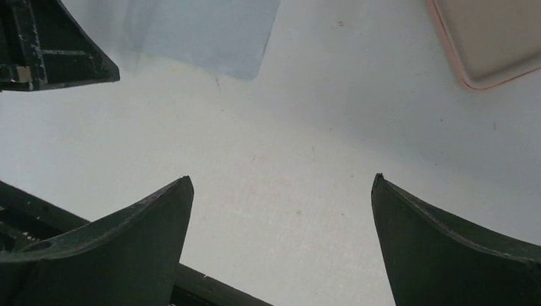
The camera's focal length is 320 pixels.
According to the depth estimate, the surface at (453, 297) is 0.08 m from the camera.
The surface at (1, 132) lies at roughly 0.34 m from the camera.
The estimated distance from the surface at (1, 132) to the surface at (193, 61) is 0.22 m.
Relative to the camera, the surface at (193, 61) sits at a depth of 0.29 m.
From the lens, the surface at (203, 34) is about 0.28 m away.
